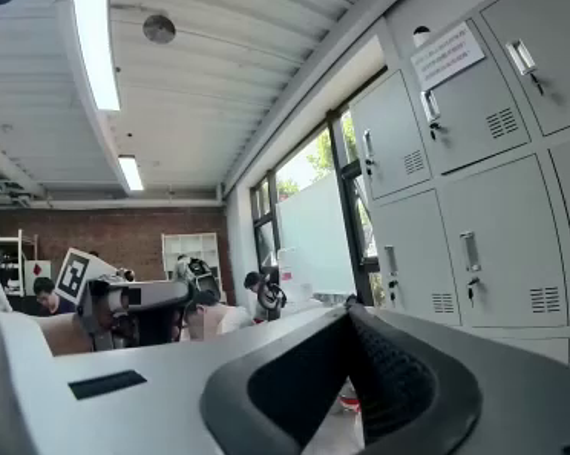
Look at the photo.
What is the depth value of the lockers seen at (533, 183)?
The depth is 12.8 inches.
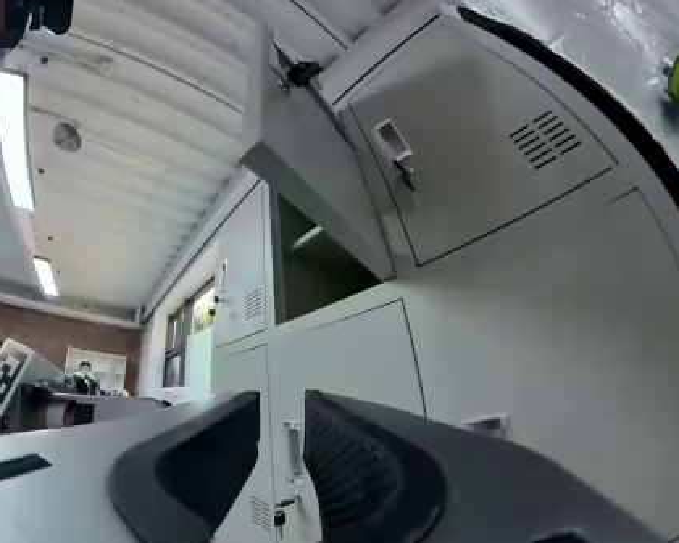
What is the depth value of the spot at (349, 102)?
The depth is 19.8 inches.
